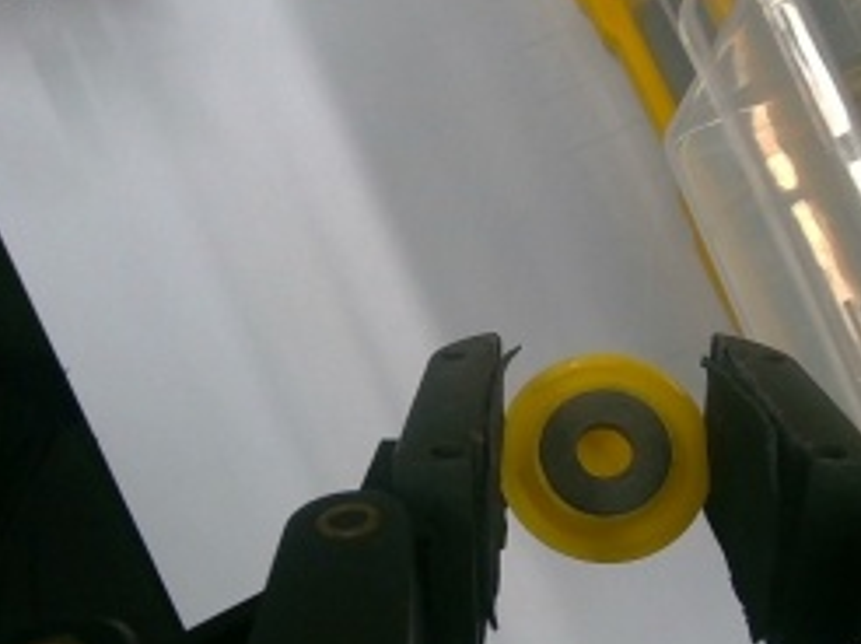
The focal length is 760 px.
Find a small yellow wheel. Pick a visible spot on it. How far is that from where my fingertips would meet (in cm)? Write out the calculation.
Where the fingertips would meet: pixel (604, 425), depth: about 11.2 cm
Small yellow wheel: pixel (603, 481), depth: about 8.7 cm
Forward = object depth - fingertip depth = 8.7 - 11.2 = -2.5 cm
Right of the fingertips: about -0.2 cm
Down from the fingertips: about 0.5 cm
Total distance = sqrt(forward^2 + right^2 + down^2) = sqrt((-2.5)^2 + (-0.2)^2 + 0.5^2) = 2.6 cm
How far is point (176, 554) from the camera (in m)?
0.373
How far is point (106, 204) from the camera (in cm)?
37.9
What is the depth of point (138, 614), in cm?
41.8
